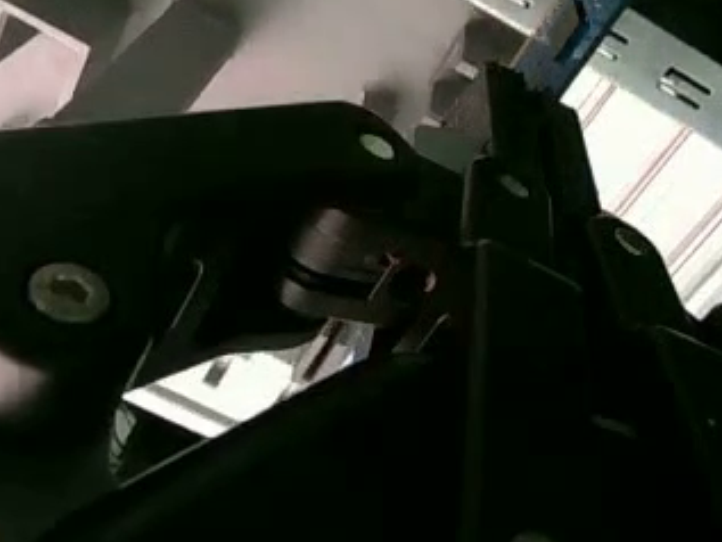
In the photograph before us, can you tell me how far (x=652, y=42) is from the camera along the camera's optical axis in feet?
0.602

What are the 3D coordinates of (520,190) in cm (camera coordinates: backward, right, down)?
(-12.0, 2.2, -1.1)

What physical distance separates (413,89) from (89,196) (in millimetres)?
303

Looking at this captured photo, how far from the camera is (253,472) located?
0.236 ft

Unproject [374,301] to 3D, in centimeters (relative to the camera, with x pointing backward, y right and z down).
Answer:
(-11.1, 0.2, 0.4)

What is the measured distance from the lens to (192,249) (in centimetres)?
9.5

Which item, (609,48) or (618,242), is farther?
(609,48)

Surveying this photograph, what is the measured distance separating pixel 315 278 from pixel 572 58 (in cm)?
6.6

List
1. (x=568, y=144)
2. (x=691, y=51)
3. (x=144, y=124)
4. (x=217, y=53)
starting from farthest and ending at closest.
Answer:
(x=217, y=53), (x=691, y=51), (x=568, y=144), (x=144, y=124)

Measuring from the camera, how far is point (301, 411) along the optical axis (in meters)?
0.080

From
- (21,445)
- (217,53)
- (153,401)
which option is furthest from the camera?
(153,401)

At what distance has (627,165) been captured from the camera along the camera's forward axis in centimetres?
38.7

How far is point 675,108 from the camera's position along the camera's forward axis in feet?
0.624

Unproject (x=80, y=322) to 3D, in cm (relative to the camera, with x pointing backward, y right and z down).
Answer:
(-7.5, -2.2, 0.4)

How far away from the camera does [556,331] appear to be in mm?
90

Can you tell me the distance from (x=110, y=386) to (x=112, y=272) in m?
0.011

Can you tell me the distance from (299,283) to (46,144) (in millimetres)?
33

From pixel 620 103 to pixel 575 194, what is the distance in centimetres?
25.7

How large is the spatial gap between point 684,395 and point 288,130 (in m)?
0.054

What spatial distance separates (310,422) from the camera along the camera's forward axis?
0.078 metres

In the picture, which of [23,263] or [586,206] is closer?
[23,263]

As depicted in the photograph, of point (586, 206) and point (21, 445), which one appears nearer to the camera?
point (21, 445)

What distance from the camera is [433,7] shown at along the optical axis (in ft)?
1.165
